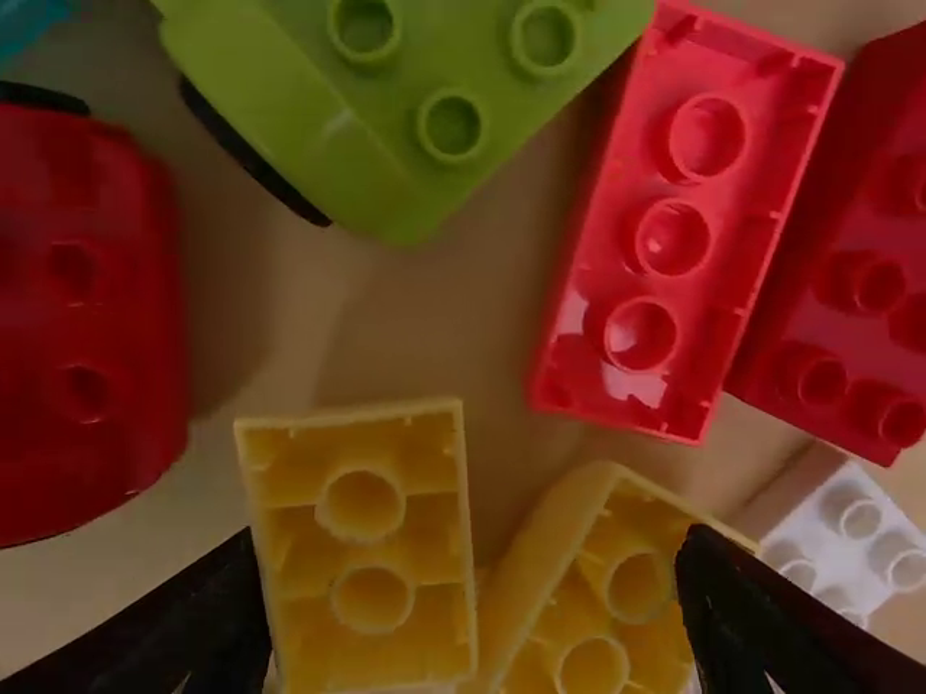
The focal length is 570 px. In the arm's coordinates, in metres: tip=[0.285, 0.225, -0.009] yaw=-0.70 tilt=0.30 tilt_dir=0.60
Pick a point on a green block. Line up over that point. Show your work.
Green block: pixel (421, 117)
Going straight down, the gripper lands at: (478, 557)
Gap right in the image ≈ -0.008 m
Gap up in the image ≈ 0.068 m
Image right, in the arm's axes = (cos(yaw), sin(yaw)) = (cos(-0.70), sin(-0.70)) = (0.765, -0.644)
Image up, in the arm's axes = (-sin(yaw), cos(yaw)) = (0.644, 0.765)
Move = gap right · image right + gap up · image up = -0.008 · (0.765, -0.644) + 0.068 · (0.644, 0.765) = (0.038, 0.057) m
Target = tip + move = (0.285, 0.225) + (0.038, 0.057) = (0.323, 0.282) m
Distance to move = √(0.038² + 0.057²) = 0.069 m
Lined up before moving (within 0.02 m)? 0.069 ≥ 0.02, so no
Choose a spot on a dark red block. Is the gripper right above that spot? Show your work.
Dark red block: pixel (854, 289)
Going straight down, the gripper lands at: (478, 557)
Gap right in the image ≈ 0.058 m
Gap up in the image ≈ 0.045 m
Image right, in the arm's axes = (cos(yaw), sin(yaw)) = (cos(-0.70), sin(-0.70)) = (0.765, -0.644)
Image up, in the arm's axes = (-sin(yaw), cos(yaw)) = (0.644, 0.765)
Move = gap right · image right + gap up · image up = 0.058 · (0.765, -0.644) + 0.045 · (0.644, 0.765) = (0.073, -0.003) m
Target = tip + move = (0.285, 0.225) + (0.073, -0.003) = (0.358, 0.222) m
Distance to move = √(0.073² + (-0.003)²) = 0.073 m
Lined up (within 0.02 m)? 0.073 ≥ 0.02, so no
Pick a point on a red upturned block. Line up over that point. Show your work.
Red upturned block: pixel (680, 233)
Going straight down, the gripper lands at: (478, 557)
Gap right in the image ≈ 0.034 m
Gap up in the image ≈ 0.054 m
Image right, in the arm's axes = (cos(yaw), sin(yaw)) = (cos(-0.70), sin(-0.70)) = (0.765, -0.644)
Image up, in the arm's axes = (-sin(yaw), cos(yaw)) = (0.644, 0.765)
Move = gap right · image right + gap up · image up = 0.034 · (0.765, -0.644) + 0.054 · (0.644, 0.765) = (0.061, 0.019) m
Target = tip + move = (0.285, 0.225) + (0.061, 0.019) = (0.346, 0.244) m
Distance to move = √(0.061² + 0.019²) = 0.064 m
Lined up before moving (within 0.02 m)? 0.064 ≥ 0.02, so no
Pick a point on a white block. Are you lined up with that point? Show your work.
White block: pixel (839, 528)
Going straight down, the gripper lands at: (478, 557)
Gap right in the image ≈ 0.072 m
Gap up in the image ≈ -0.003 m
Image right, in the arm's axes = (cos(yaw), sin(yaw)) = (cos(-0.70), sin(-0.70)) = (0.765, -0.644)
Image up, in the arm's axes = (-sin(yaw), cos(yaw)) = (0.644, 0.765)
Move = gap right · image right + gap up · image up = 0.072 · (0.765, -0.644) + (-0.003) · (0.644, 0.765) = (0.053, -0.049) m
Target = tip + move = (0.285, 0.225) + (0.053, -0.049) = (0.338, 0.176) m
Distance to move = √(0.053² + (-0.049)²) = 0.072 m
Lined up (within 0.02 m)? 0.072 ≥ 0.02, so no
